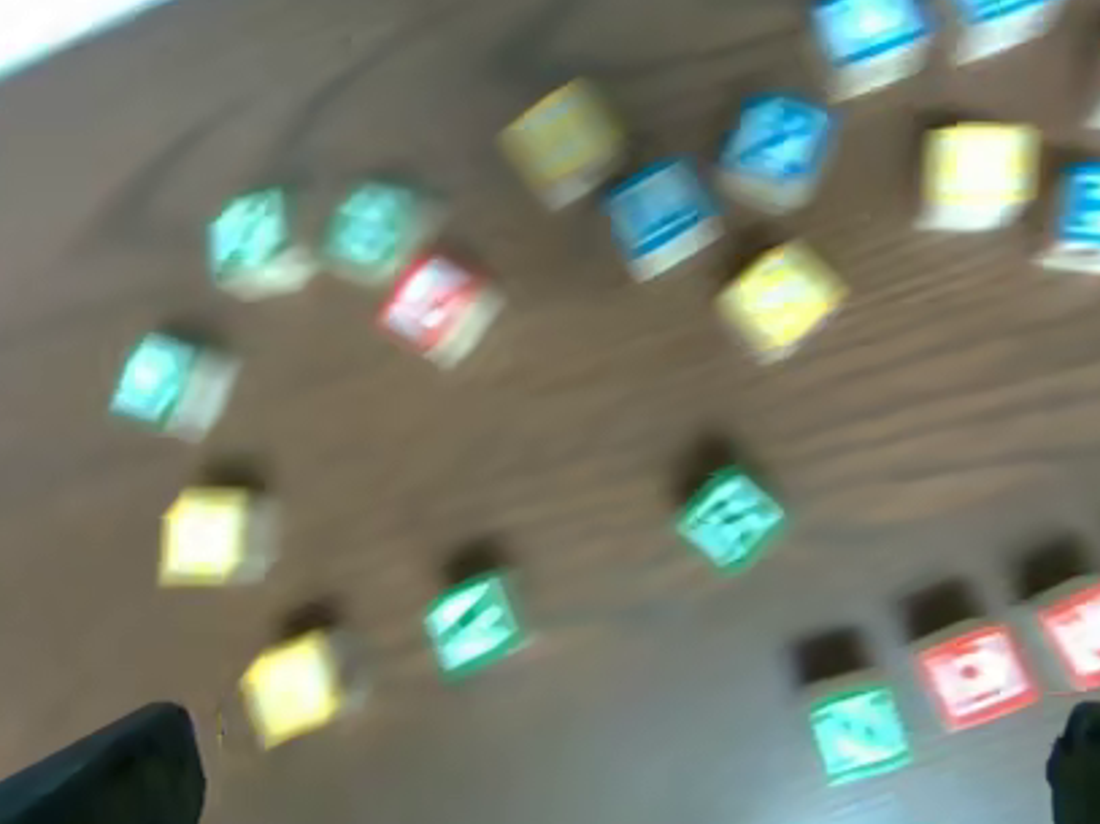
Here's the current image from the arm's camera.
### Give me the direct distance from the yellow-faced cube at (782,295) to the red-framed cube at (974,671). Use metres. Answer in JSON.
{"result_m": 0.152}

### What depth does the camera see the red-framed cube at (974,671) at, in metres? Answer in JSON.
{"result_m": 0.308}

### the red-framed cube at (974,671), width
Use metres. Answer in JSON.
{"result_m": 0.034}

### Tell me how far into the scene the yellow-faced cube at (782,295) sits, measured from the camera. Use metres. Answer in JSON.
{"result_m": 0.331}

